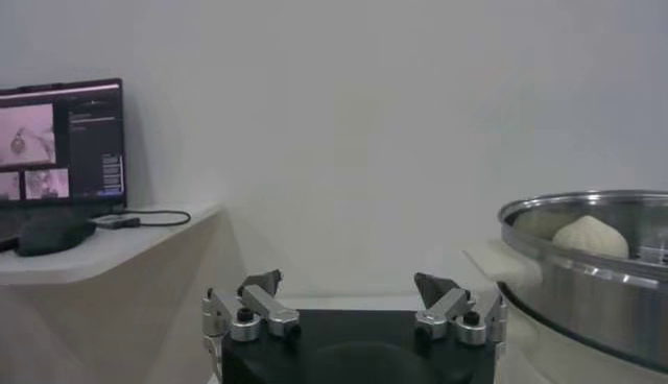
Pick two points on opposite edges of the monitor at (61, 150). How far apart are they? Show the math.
Physical span ≈ 24.5 cm
Edges: (60, 83), (63, 203)
Span in the image = √((63 - 60)² + (203 - 83)²) = 120 px
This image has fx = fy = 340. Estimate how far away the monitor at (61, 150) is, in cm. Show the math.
Depth = focal length × physical span / span in the image = 340 × 24.5 / 120 = 69.4 cm
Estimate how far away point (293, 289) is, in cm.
70.8
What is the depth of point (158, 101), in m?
0.70
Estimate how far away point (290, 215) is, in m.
0.69
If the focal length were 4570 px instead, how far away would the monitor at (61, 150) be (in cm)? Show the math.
Depth = focal length × physical span / span in the image = 4570 × 24.5 / 120 = 933.0 cm
